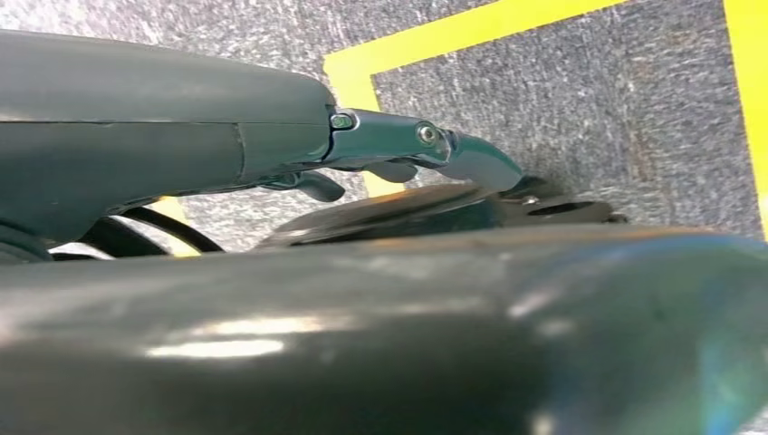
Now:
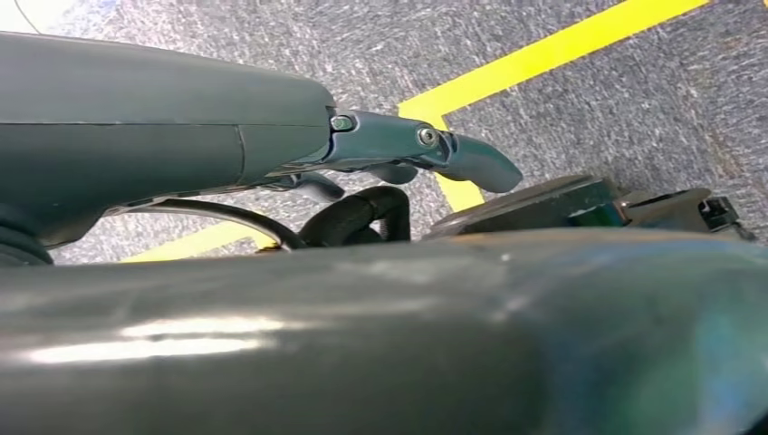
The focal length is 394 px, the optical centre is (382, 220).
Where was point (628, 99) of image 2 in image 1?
[566, 84]
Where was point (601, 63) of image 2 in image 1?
[548, 40]
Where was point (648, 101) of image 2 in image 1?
[585, 88]
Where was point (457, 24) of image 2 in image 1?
out of view
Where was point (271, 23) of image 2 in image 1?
out of view
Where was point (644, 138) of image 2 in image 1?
[572, 128]
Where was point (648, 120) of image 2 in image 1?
[580, 110]
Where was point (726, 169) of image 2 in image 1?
[641, 171]
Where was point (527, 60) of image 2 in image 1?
[471, 25]
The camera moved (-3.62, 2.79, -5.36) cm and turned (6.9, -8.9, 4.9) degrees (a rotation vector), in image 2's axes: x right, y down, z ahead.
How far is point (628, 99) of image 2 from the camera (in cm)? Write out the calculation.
Same point in image 1: (566, 84)
Lens distortion: small
With the camera's turn undone = (566, 84) rotated by (-6.9, 8.9, -4.9) degrees = (627, 108)
Disparity in y = 108 - 99 = 9 px, too small to triangulate
Estimated depth ~ 57.0 cm
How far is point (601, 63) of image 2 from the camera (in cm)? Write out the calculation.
Same point in image 1: (548, 40)
Lens distortion: small
With the camera's turn undone = (548, 40) rotated by (-6.9, 8.9, -4.9) degrees = (600, 67)
Disparity in y = 67 - 63 = 4 px, too small to triangulate
Estimated depth ~ 57.8 cm
